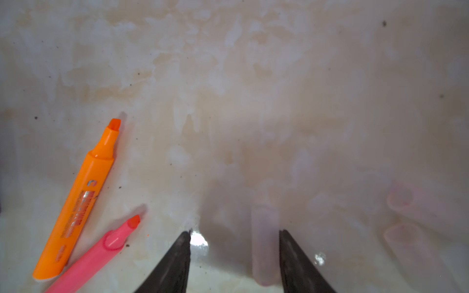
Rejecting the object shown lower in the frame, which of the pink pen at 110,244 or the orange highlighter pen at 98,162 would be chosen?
The orange highlighter pen.
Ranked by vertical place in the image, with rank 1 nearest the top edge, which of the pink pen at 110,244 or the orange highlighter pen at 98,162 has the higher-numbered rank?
The pink pen.
